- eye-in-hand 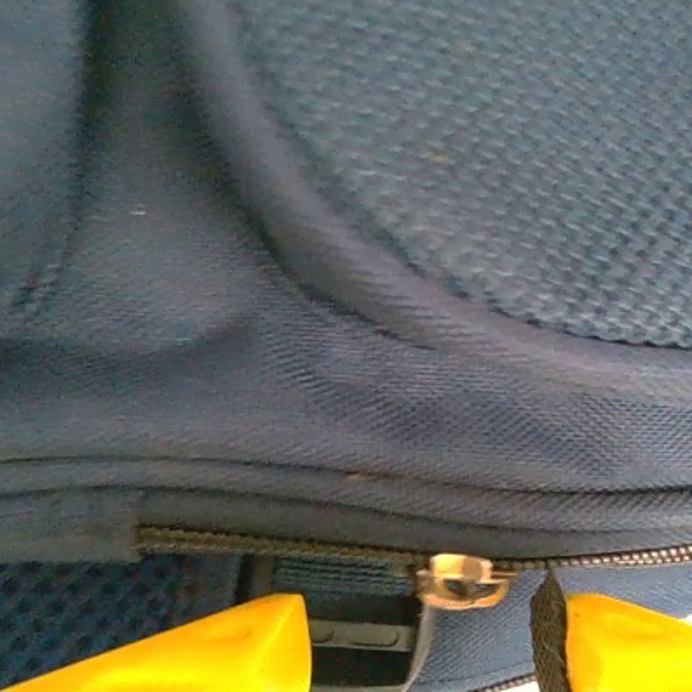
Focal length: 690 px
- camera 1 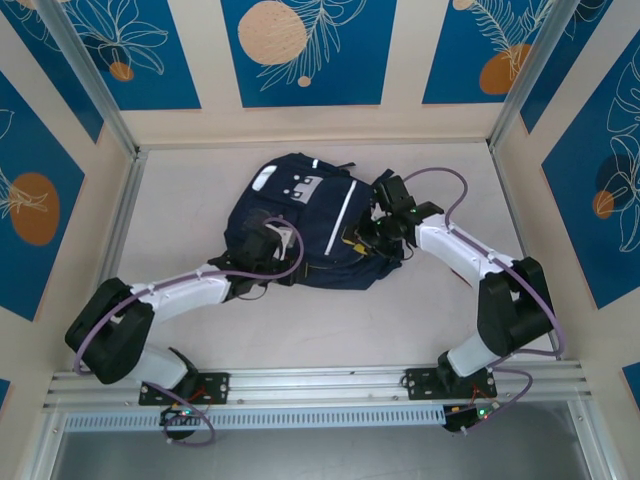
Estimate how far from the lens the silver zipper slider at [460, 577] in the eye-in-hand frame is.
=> 10.4 centimeters
